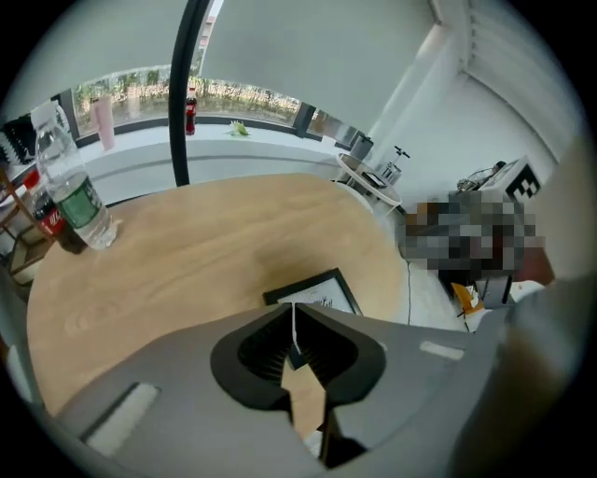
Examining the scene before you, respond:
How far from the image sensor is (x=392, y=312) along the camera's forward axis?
0.267 metres

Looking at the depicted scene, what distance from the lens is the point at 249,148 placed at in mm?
726

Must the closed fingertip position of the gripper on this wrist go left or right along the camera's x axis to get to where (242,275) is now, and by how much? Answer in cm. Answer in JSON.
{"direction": "left", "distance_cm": 9.2}

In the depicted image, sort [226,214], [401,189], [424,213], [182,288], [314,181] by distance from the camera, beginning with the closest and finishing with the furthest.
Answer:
[182,288]
[226,214]
[314,181]
[424,213]
[401,189]

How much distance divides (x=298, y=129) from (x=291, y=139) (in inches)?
7.39

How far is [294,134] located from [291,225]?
1.152 meters

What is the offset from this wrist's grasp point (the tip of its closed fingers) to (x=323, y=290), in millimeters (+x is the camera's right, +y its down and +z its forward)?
(38, 39, 123)

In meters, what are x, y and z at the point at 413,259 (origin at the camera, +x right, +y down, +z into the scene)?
(1.499, 0.280, 1.490)

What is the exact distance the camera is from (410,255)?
148.2 centimetres

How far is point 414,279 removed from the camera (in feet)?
4.152

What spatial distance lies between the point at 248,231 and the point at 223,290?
11.7 centimetres

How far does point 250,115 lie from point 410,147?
8.004 feet

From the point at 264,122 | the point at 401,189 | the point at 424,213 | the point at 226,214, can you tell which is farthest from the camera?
the point at 401,189

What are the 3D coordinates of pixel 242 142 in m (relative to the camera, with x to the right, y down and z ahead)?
(-0.301, -0.526, 0.666)

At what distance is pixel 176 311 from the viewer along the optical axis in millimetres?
140

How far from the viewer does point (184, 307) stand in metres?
0.147

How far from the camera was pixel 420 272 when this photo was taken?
1.394 m

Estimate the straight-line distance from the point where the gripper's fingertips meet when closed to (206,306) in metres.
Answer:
0.145

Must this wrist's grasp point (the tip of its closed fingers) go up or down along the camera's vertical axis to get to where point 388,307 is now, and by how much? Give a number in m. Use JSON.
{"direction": "down", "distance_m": 0.109}

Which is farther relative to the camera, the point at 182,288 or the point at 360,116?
the point at 360,116

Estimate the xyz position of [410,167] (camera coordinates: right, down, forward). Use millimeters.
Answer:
(1903, -1161, 1824)

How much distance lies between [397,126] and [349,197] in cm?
161.5

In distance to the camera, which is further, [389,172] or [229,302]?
[389,172]

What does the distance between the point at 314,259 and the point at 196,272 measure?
0.689 ft

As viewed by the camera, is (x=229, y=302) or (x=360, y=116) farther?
(x=360, y=116)

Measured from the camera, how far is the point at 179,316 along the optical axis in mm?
138

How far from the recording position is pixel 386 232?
18.64 inches
